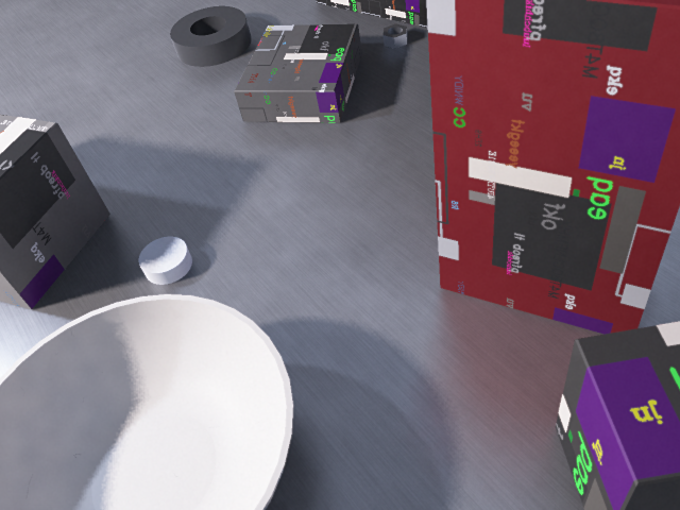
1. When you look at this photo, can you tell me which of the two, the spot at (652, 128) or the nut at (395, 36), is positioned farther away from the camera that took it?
the nut at (395, 36)
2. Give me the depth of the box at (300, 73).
approximately 48cm
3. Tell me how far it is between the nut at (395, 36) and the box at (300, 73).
approximately 10cm
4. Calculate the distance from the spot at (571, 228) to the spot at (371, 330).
approximately 12cm
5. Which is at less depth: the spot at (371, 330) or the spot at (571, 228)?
the spot at (571, 228)
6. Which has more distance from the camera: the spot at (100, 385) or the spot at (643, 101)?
the spot at (100, 385)
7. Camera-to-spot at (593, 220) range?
approximately 28cm
